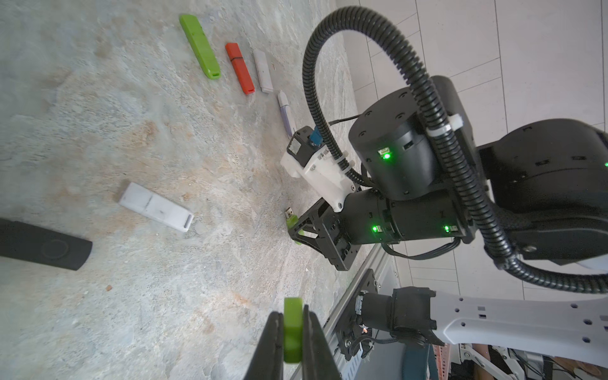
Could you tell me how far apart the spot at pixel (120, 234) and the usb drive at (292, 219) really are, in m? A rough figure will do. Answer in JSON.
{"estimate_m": 0.20}
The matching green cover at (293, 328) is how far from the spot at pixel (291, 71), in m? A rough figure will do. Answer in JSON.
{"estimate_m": 0.37}
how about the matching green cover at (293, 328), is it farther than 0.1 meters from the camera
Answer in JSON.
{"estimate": false}
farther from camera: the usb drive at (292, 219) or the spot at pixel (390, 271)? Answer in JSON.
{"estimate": "spot at pixel (390, 271)"}
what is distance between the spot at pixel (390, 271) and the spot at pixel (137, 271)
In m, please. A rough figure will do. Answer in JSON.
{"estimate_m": 0.63}
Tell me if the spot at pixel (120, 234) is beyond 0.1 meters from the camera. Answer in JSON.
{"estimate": true}
